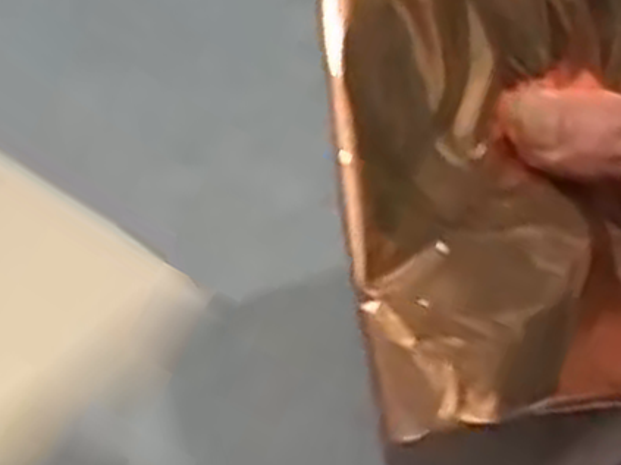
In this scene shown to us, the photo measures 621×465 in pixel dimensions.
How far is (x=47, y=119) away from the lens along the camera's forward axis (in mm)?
406

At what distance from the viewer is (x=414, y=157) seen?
0.270 meters

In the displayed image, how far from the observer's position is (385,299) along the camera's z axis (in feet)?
0.840

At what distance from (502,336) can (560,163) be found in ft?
0.168

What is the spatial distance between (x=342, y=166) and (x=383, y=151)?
12 mm

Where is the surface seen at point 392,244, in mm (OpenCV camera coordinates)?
(18, 3, 259)

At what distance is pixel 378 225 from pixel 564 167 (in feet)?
0.191

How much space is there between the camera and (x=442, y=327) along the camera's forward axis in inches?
10.15

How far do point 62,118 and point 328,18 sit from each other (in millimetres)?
168

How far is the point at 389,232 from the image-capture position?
0.260 metres

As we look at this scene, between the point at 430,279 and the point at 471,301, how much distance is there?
0.011m

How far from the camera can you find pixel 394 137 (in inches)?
10.53

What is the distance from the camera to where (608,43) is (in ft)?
0.995

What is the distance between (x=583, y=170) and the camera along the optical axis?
28.9 centimetres

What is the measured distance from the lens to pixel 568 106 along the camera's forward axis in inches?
11.32

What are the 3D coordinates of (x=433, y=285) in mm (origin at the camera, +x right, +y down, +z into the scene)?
(28, 12, 260)

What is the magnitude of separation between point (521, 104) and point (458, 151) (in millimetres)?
22

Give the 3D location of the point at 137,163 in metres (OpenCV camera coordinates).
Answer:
(-0.062, -0.025, 0.410)
